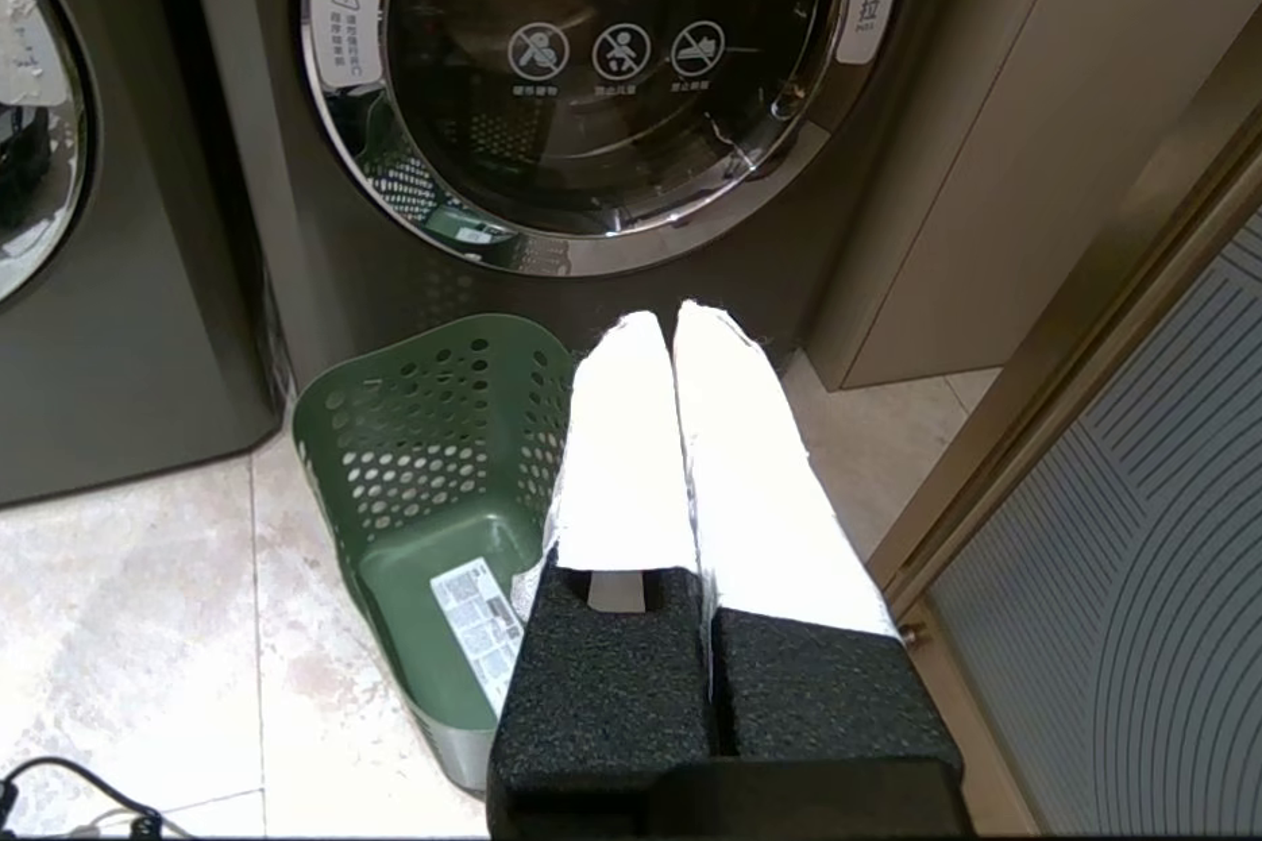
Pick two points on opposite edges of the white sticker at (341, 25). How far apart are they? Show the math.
Physical span ≈ 5.1 cm
Edges: (311, 27), (378, 24)
Span in the image = √((378 - 311)² + (27 - 24)²) = 67 px
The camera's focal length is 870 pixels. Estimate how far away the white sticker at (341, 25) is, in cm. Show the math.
Depth = focal length · physical span / span in the image = 870 · 5.1 / 67 = 66.2 cm
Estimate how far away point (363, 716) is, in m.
0.920
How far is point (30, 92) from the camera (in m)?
0.677
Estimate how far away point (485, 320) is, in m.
0.873
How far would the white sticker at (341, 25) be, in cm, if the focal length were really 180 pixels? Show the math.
Depth = focal length · physical span / span in the image = 180 · 5.1 / 67 = 13.7 cm
